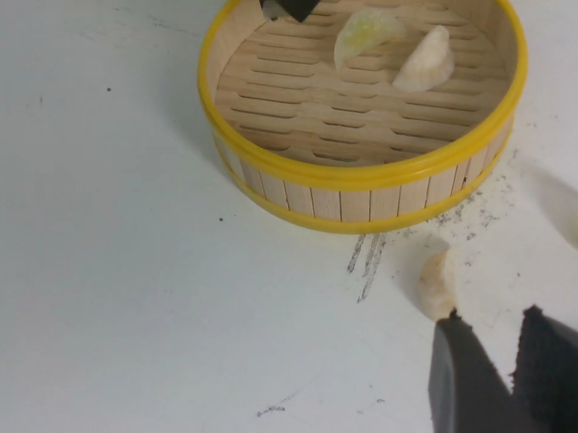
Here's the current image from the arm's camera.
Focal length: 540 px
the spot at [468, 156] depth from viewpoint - 13.0 inches
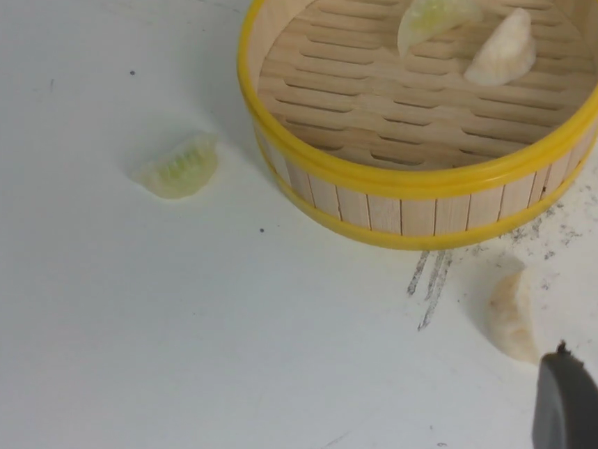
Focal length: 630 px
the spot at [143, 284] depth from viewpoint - 15.4 inches
